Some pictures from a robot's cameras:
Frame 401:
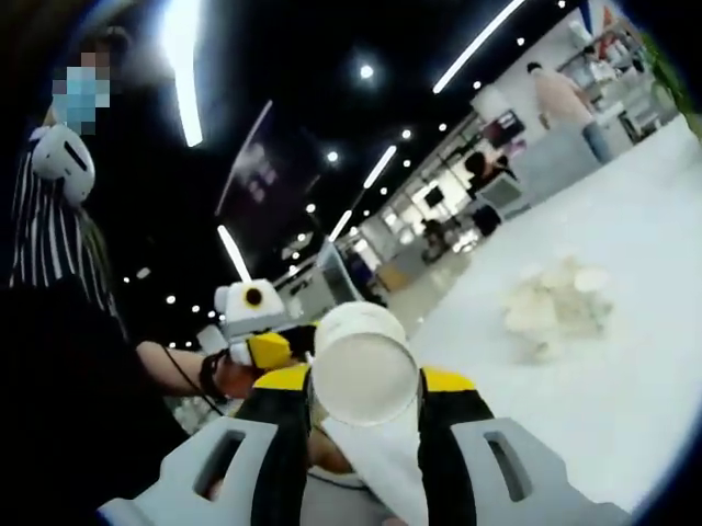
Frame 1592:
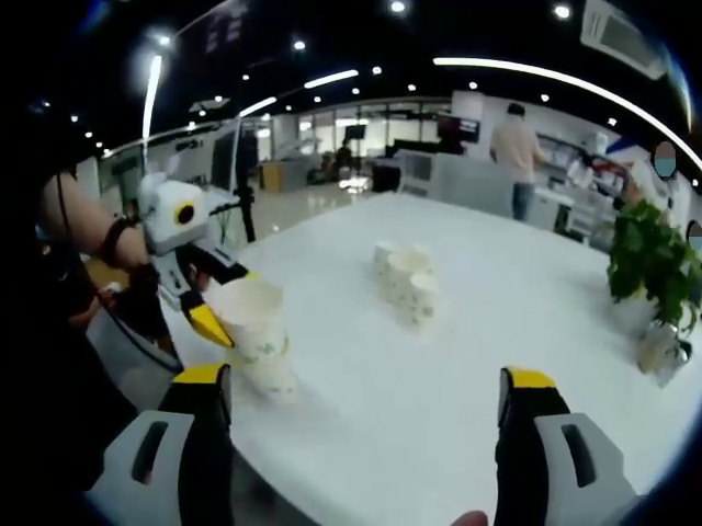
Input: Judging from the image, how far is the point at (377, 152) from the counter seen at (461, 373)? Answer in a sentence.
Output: They're about 545.0 cm apart.
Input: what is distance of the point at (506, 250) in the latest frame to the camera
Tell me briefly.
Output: Roughly 63.7 cm from the viewpoint.
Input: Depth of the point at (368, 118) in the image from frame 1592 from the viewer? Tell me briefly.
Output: Maybe 494.4 cm.
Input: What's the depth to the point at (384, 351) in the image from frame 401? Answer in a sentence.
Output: I'd say 9.7 cm.
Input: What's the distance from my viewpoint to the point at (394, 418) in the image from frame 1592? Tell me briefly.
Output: 23.3 cm or so.
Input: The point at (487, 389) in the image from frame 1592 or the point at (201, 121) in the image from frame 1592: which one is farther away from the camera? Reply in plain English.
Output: The point at (201, 121) in the image from frame 1592, I'd say.
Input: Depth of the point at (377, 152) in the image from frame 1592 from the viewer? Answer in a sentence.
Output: It's 495.2 cm away.
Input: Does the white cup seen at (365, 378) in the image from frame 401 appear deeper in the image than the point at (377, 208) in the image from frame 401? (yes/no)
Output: no
